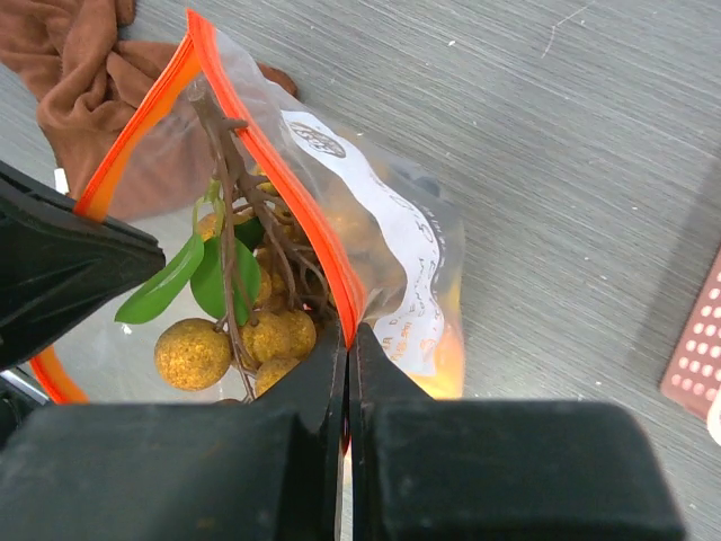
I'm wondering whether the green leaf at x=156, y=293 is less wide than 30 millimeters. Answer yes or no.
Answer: Yes
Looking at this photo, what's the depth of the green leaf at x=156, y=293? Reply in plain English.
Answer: It's roughly 159 millimeters from the lens.
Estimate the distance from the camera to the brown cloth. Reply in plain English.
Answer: The depth is 415 millimeters.
